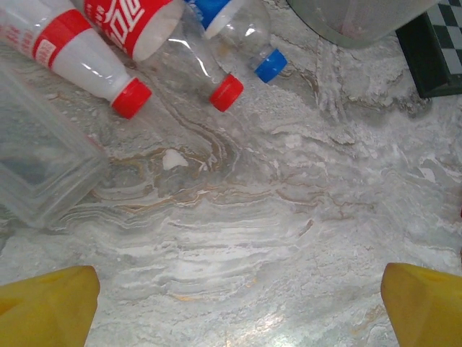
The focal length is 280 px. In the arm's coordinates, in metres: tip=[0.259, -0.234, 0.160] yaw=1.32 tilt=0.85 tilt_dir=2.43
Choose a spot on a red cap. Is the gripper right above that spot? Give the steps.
Red cap: at (229, 90)
Spot straight below the gripper: (155, 268)
Gap right in the image ≈ 0.041 m
Gap up in the image ≈ 0.139 m
Image right, in the arm's axes = (cos(yaw), sin(yaw)) = (cos(1.32), sin(1.32)) = (0.248, 0.969)
Image up, in the arm's axes = (-sin(yaw), cos(yaw)) = (-0.969, 0.248)
Move = gap right * image right + gap up * image up = 0.041 * (0.248, 0.969) + 0.139 * (-0.969, 0.248) = (-0.125, 0.074) m
New position = tip + move = (0.259, -0.234) + (-0.125, 0.074) = (0.134, -0.160) m
Length of the move = sqrt((-0.125)^2 + 0.074^2) = 0.145 m
Lined up (within 0.02 m)? 0.145 >= 0.02, so no
